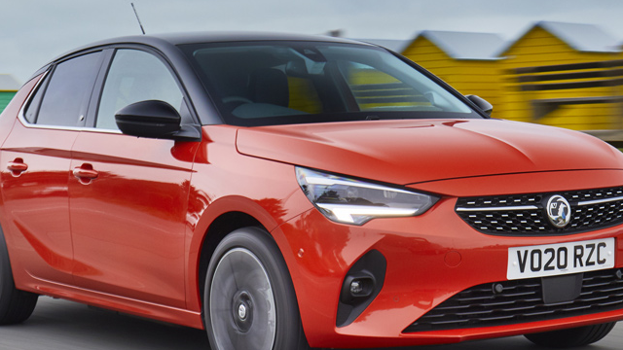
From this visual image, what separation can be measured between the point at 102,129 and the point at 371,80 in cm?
136

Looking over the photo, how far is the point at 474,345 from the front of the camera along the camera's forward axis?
19.3 feet

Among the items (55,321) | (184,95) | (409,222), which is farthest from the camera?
(55,321)

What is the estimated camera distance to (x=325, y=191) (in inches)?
180

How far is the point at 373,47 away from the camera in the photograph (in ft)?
21.4

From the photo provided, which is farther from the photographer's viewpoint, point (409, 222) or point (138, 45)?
point (138, 45)

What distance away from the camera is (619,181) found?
193 inches

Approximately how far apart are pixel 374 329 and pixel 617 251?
1.08 meters

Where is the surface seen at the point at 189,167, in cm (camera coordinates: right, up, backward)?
(-53, 3, -519)

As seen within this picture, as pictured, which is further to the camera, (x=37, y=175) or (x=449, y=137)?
(x=37, y=175)

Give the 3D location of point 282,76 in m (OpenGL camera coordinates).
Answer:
(-0.14, 0.47, -5.66)

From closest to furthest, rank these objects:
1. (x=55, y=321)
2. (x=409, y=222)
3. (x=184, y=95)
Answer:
(x=409, y=222)
(x=184, y=95)
(x=55, y=321)

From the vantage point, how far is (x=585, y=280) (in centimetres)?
474

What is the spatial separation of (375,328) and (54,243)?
2378mm

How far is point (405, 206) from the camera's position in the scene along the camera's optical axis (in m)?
4.48

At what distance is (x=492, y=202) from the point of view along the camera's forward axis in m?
4.52

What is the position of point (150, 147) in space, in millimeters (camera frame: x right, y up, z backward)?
(-738, 127, -5482)

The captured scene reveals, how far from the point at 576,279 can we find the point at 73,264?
2.66 m

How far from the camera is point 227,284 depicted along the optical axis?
4998mm

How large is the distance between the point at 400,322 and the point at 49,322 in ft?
11.0

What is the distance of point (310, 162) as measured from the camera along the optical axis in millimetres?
4645

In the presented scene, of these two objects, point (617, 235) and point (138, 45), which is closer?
point (617, 235)

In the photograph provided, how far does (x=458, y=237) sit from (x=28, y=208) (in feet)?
9.58
